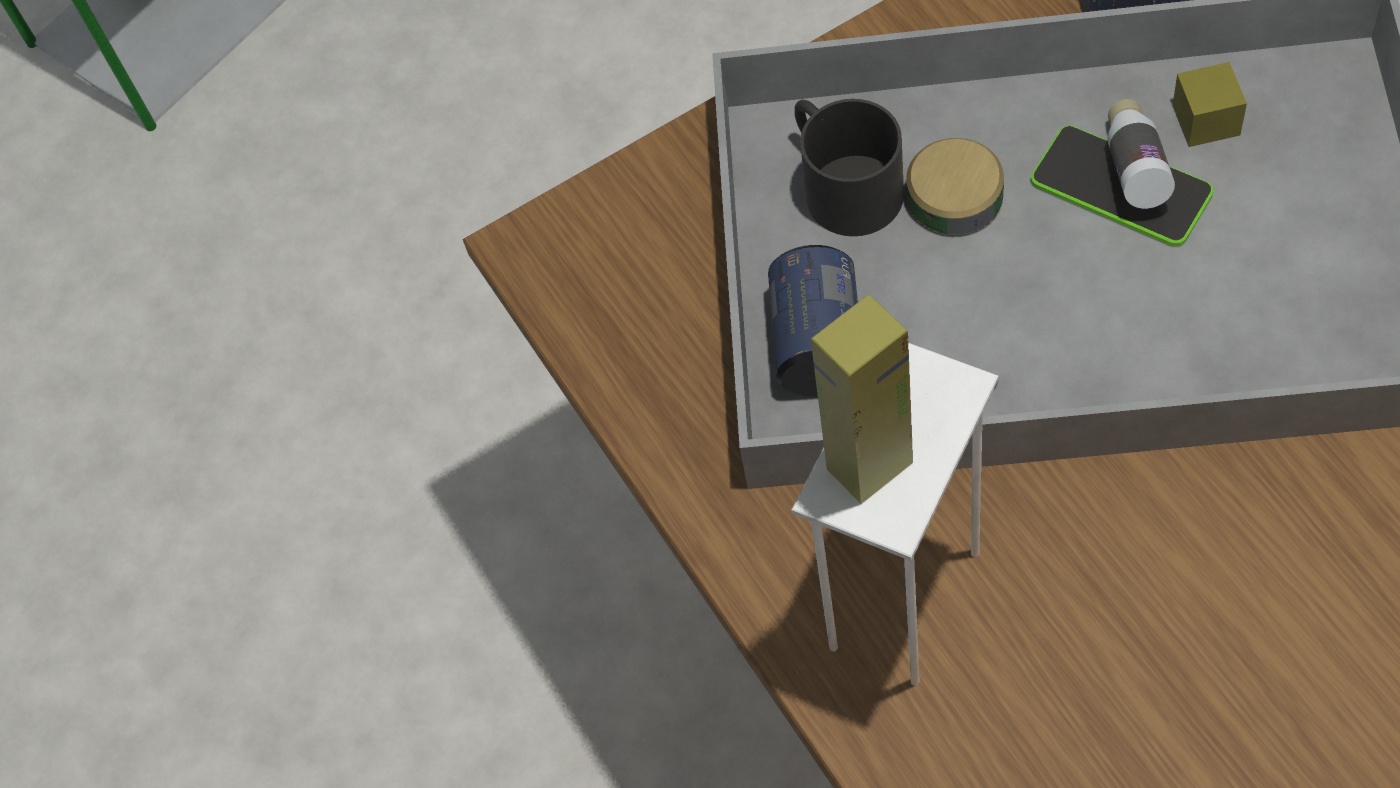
**The can at (955,186) to the mug at (851,154), how far (meters)?**
0.11 metres

**What's the distance from my viewpoint to the phone at (1100,190) (meters)?**
1.81 metres

**Give the 3D distance separating the phone at (1100,190) and the cube at (1209,104). I need it in meters.**
0.12 metres

**What's the length of the vector from the surface at (792,41) to the surface at (1233,223) (meters)?**
1.07 metres

**How far does the cube at (1209,104) lie from the point of view of this shot (meters)?**
1.79 metres

**is the mug at (851,154) more distant from the lens than the surface at (792,41)
(Y/N)**
N

**Now determine: the surface at (855,8) or the surface at (1375,332), which is farther from the camera?**
The surface at (855,8)

**depth from camera for the can at (955,186)
I need it in meters.**
1.80 metres

